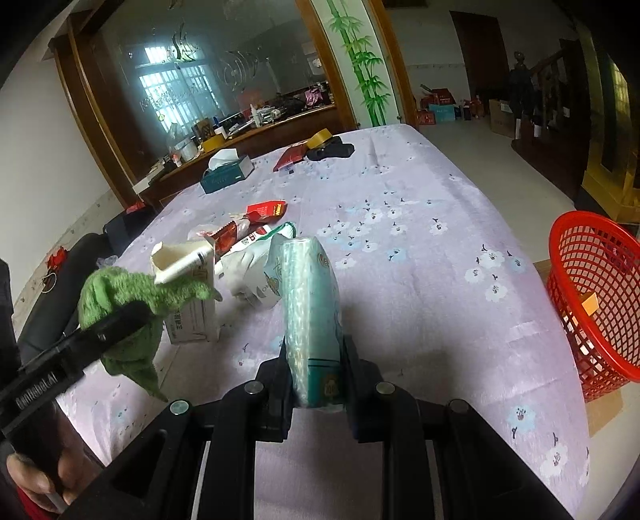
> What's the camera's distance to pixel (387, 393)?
Approx. 7.3 cm
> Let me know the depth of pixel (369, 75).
Approx. 75.5 cm
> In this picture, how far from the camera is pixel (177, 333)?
Approx. 19.6 cm
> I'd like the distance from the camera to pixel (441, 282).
Approx. 19.6 cm
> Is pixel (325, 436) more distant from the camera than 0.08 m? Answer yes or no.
Yes
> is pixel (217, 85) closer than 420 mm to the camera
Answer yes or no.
No
